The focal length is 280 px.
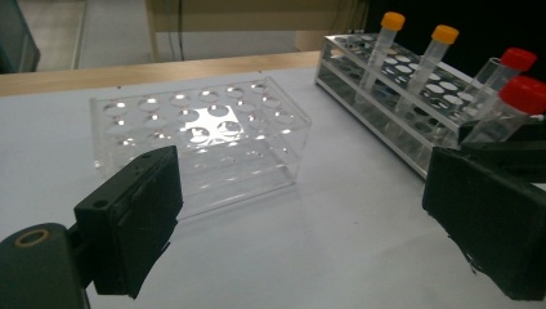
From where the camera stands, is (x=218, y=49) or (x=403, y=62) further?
(x=218, y=49)

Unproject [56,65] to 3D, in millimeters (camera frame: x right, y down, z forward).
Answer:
(-1328, -549, 1698)

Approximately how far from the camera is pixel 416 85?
0.978 ft

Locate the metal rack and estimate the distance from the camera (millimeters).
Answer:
(386, 83), 308 millimeters

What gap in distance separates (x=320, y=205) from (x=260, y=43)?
2369 millimetres

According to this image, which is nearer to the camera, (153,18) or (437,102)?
(437,102)

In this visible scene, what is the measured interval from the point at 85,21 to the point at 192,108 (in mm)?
2738

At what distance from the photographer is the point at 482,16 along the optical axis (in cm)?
100.2

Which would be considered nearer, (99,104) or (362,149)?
(99,104)

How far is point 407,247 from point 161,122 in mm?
222

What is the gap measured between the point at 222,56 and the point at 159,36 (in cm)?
69.5

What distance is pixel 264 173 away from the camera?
25.0cm

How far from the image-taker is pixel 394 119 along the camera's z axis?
0.307 m

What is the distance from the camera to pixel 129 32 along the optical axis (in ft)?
7.265

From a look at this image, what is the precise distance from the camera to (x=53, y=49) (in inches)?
72.52

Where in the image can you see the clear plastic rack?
(206,129)

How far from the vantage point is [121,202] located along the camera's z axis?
0.064 meters

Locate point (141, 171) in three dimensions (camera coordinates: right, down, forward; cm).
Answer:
(-3.6, 0.5, 7.6)

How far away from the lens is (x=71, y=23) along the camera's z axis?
7.181 feet
